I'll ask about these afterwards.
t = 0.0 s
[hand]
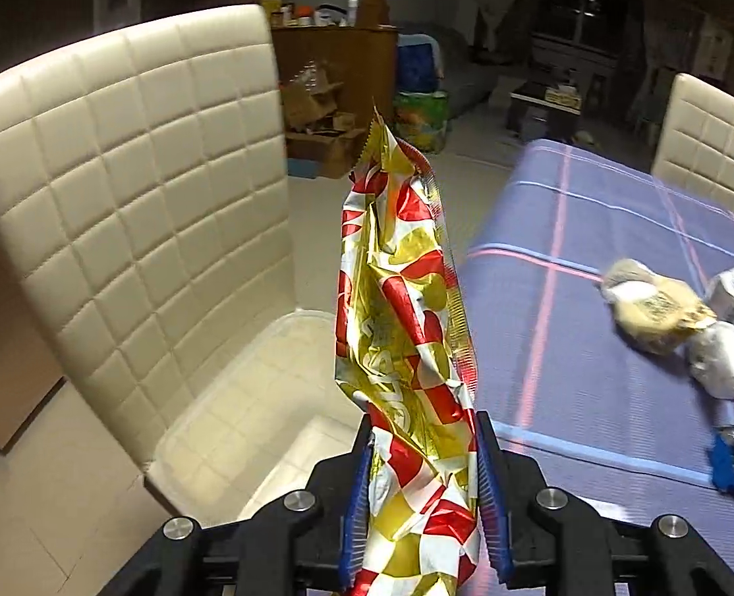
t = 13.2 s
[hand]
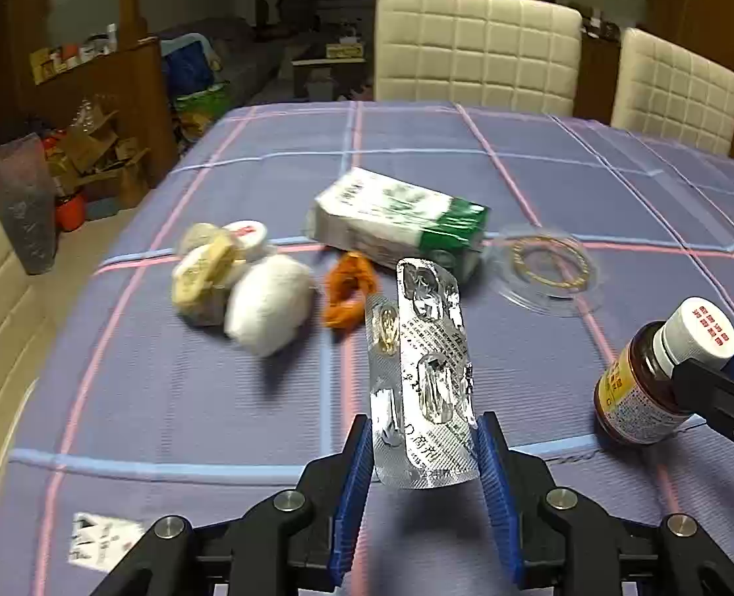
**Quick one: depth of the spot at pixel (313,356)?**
~0.21 meters

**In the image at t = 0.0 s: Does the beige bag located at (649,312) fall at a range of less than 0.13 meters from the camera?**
no

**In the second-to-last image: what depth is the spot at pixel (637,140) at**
~3.68 meters

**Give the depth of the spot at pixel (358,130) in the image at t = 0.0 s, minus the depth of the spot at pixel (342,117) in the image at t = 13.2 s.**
1.67 meters

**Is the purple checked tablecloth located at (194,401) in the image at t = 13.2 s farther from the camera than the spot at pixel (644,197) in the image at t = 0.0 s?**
no

